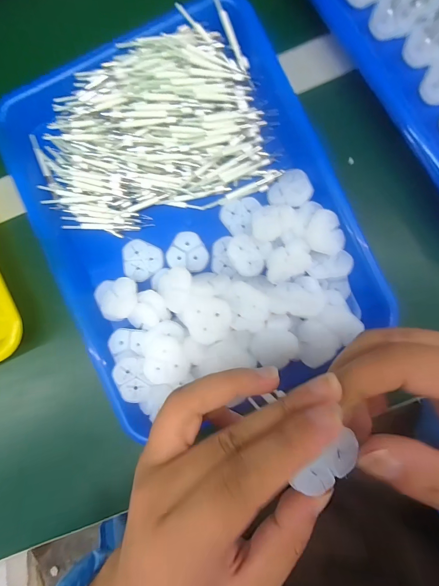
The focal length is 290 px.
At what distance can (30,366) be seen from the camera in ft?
0.924

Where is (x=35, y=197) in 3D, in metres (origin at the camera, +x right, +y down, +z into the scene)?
(-0.164, -0.085, 0.255)

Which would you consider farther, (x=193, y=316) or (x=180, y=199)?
(x=180, y=199)

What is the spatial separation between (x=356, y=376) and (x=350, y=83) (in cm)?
27.2

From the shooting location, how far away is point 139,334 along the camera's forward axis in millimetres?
250

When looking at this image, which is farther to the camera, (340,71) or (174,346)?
(340,71)

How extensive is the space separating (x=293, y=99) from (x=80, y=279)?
0.242 meters

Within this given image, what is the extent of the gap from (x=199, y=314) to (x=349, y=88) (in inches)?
9.88

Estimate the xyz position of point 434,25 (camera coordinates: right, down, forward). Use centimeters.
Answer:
(17.8, -22.1, 25.0)

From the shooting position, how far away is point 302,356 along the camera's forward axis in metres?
0.241

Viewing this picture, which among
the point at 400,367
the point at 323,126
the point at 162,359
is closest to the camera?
the point at 400,367

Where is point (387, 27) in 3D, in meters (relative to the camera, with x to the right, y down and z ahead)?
(0.146, -0.231, 0.262)

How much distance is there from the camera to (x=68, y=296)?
0.246 m

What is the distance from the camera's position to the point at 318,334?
23.5 centimetres

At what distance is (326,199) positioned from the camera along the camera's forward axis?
253mm

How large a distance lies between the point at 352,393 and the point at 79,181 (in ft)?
0.866

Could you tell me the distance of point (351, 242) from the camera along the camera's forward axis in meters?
0.250

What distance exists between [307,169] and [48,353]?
0.302m

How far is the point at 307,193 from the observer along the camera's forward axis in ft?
0.817

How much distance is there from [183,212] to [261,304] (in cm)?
11.5

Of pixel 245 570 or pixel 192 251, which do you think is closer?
pixel 245 570

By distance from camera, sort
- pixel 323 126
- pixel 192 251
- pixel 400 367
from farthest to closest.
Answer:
pixel 323 126 > pixel 192 251 > pixel 400 367

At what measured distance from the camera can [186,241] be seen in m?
0.263
